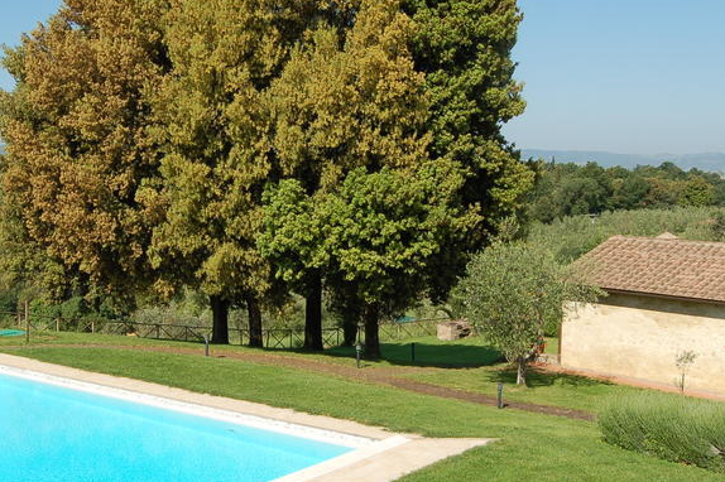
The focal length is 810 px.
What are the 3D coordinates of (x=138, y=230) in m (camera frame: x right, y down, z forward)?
(-7.14, -0.34, 25.33)

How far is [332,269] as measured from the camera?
23.4 metres

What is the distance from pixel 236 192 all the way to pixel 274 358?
511 cm

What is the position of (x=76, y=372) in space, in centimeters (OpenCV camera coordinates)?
(-739, 341, 2039)

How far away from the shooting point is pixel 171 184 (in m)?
24.7

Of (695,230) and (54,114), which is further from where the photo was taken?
(695,230)

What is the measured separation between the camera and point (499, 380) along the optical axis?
22210 millimetres

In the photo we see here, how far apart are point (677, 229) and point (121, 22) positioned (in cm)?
5372

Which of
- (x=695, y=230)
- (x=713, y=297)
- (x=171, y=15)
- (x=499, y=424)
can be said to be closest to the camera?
(x=499, y=424)

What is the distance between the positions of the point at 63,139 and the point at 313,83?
29.0 ft

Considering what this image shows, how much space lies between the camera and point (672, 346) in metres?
22.4

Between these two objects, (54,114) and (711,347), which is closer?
(711,347)

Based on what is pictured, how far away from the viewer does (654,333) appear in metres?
22.7

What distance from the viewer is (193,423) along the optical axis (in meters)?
17.1

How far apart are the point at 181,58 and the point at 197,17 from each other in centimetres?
136

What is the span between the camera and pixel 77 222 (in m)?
24.4

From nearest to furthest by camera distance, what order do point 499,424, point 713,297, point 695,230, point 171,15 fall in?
point 499,424 → point 713,297 → point 171,15 → point 695,230

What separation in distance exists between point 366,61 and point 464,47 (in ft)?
13.7

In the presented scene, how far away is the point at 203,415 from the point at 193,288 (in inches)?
407

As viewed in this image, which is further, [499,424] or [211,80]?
[211,80]

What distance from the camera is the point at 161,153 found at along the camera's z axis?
2590 centimetres

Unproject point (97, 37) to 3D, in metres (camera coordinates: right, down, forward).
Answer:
(-8.87, -6.83, 26.75)

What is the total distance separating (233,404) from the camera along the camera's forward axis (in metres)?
17.5
